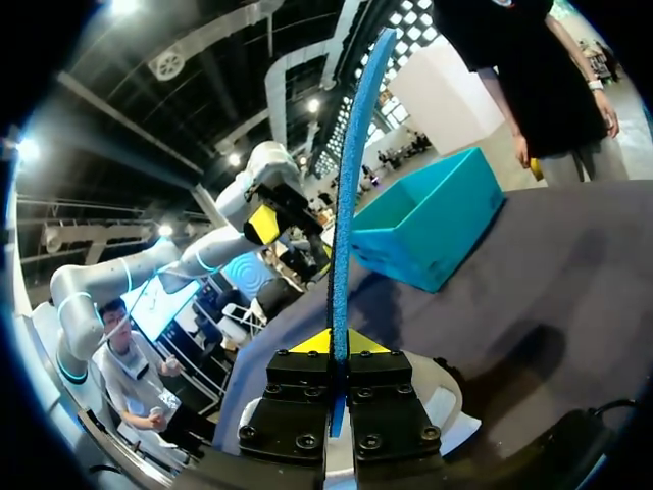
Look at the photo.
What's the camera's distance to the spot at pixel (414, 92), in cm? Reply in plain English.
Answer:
The distance between the lens and the spot at pixel (414, 92) is 441.7 cm.
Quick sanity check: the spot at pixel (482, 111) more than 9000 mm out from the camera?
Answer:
No
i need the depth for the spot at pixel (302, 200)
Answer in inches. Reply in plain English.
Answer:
The spot at pixel (302, 200) lies at roughly 12.6 in from the camera.
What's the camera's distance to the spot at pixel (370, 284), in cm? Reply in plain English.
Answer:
The spot at pixel (370, 284) lies at roughly 54.4 cm from the camera.
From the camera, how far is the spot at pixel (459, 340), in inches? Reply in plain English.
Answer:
Along the camera's viewing axis, the spot at pixel (459, 340) is 9.0 in out.
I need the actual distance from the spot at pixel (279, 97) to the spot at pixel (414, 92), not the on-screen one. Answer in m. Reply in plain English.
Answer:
The direct distance between the spot at pixel (279, 97) and the spot at pixel (414, 92) works out to 3.881 m.
